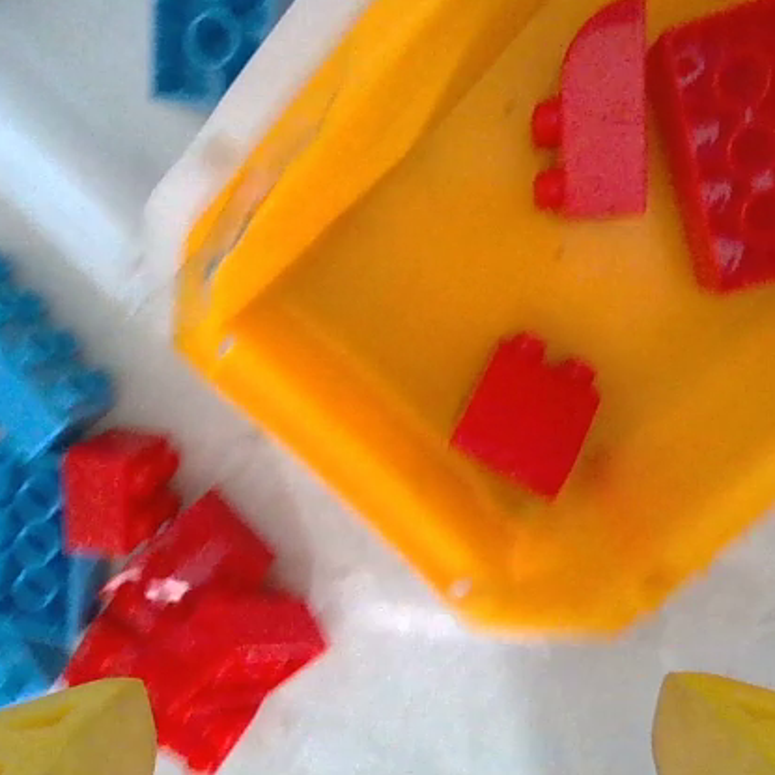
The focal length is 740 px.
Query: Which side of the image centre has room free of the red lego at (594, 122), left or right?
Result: left
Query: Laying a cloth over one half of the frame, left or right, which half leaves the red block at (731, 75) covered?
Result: right
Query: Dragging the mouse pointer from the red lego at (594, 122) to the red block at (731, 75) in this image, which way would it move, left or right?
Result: right
